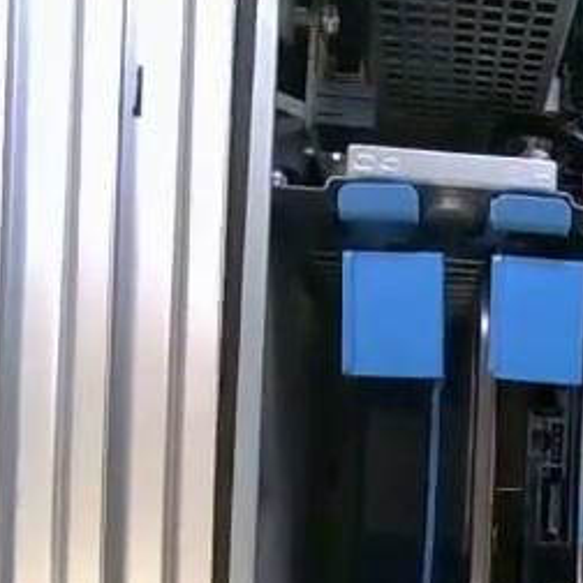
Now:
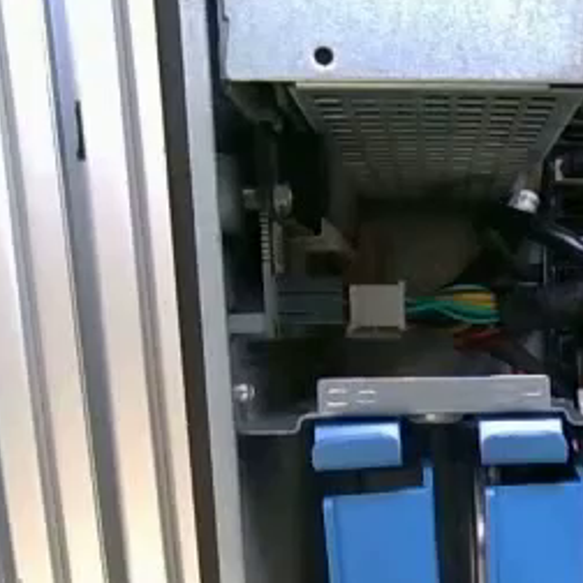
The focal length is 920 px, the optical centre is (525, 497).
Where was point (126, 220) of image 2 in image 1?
[171, 156]
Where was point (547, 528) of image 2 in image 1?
[547, 301]
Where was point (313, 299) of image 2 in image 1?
[349, 104]
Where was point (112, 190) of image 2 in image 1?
[162, 129]
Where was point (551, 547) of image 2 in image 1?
[551, 319]
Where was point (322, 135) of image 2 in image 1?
out of view
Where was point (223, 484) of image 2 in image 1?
[255, 205]
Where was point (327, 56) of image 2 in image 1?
out of view
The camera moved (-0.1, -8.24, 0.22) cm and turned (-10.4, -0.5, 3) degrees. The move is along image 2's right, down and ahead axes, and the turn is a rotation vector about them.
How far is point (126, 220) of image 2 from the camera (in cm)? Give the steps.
Match in image 1: (171, 156)
Lens distortion: small
With the camera's turn undone = (171, 156) rotated by (10.4, 0.5, -3) degrees = (126, -27)
Shift in y = -27 - 220 = -247 px
Pixels from centre = -27 - 497 = -524 px
Depth = (focal length * move down - pixels from centre * move ahead) / shift = (920 * (-8.24) - (-524) * 0.22) / (-247) = (-7580.8 - (-115.28)) / (-247) = -7465.52 / (-247) = 30.2 cm
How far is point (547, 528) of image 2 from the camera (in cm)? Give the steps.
Match in image 1: (547, 301)
Lens distortion: small
With the camera's turn undone = (547, 301) rotated by (10.4, 0.5, -3) degrees = (541, 116)
Shift in y = 116 - 528 = -412 px
Pixels from centre = 116 - 497 = -381 px
Depth = (focal length * move down - pixels from centre * move ahead) / shift = (920 * (-8.24) - (-381) * 0.22) / (-412) = (-7580.8 - (-83.82)) / (-412) = -7496.98 / (-412) = 18.2 cm
